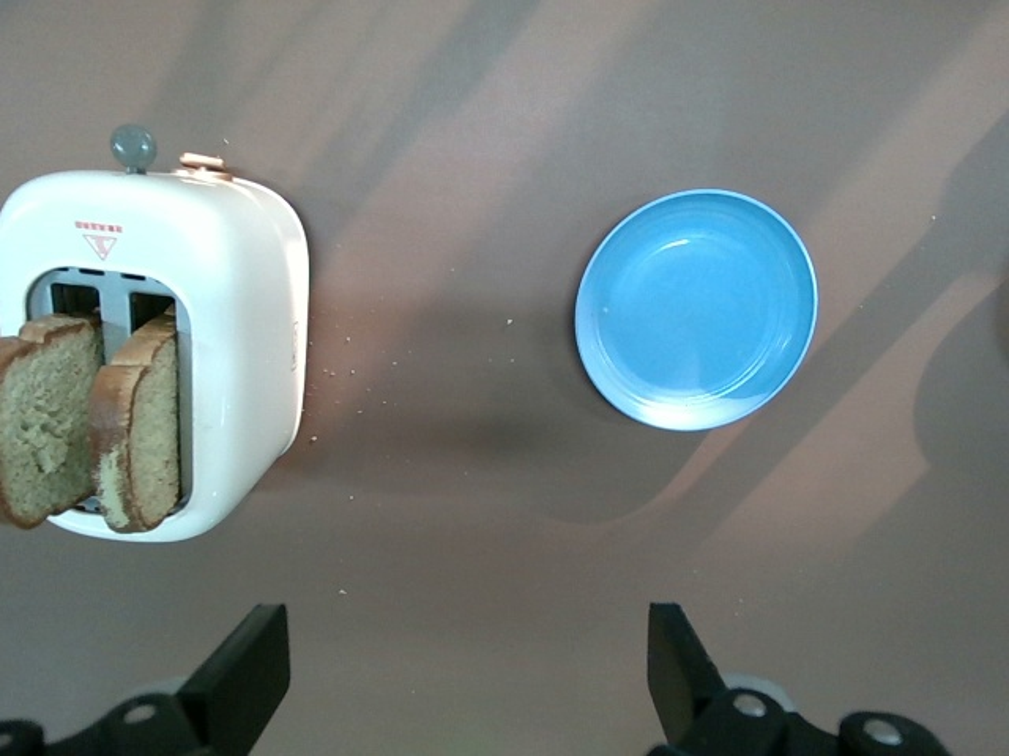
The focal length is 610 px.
Input: If you push the blue plate @ 696,307 toward the centre of the photo, on which side of it are you, right or left?
Output: right
Input: Scanning sideways across the image, starting from which edge, left or right, would the toaster turn up sooner?
Output: left
